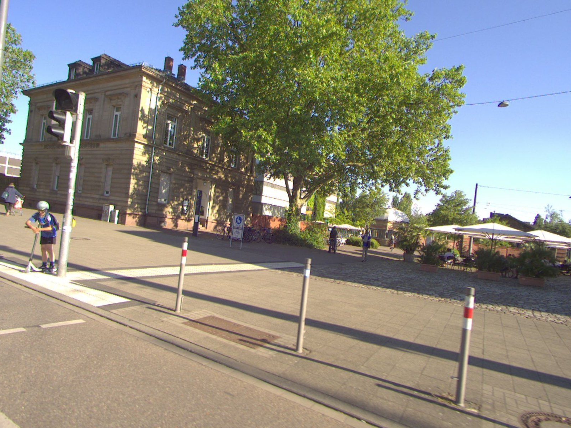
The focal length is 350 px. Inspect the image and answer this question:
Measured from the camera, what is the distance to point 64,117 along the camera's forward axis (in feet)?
21.1

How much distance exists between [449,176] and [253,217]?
17.5 m

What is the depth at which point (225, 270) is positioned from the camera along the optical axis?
10353 mm

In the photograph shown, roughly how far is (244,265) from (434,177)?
18196mm

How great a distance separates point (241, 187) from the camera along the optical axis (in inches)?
1252

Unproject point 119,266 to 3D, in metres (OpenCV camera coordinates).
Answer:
(-4.20, 1.28, 8.76)

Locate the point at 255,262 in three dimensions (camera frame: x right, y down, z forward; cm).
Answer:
(-114, 178, 1335)

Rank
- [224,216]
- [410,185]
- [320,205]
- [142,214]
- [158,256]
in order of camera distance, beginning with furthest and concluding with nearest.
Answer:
[320,205] > [224,216] > [410,185] > [142,214] > [158,256]

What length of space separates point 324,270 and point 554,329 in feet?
25.2

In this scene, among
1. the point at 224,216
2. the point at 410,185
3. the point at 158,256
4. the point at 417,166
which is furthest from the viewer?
the point at 224,216

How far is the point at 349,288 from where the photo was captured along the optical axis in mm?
9647

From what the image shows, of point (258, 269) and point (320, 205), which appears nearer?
point (258, 269)

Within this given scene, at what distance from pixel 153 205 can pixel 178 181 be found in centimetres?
266

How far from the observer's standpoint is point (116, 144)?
23419 mm

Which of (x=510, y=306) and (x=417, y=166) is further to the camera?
(x=417, y=166)

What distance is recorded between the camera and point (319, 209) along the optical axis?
254 ft

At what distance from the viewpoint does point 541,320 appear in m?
7.80

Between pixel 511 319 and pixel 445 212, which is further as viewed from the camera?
pixel 445 212

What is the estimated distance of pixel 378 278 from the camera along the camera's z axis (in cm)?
1260

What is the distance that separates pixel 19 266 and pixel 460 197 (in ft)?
155

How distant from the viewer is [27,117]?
30.6 meters

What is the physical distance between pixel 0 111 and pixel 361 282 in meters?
35.6

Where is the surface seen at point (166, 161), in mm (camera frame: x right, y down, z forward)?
(-8346, -3516, 24521)
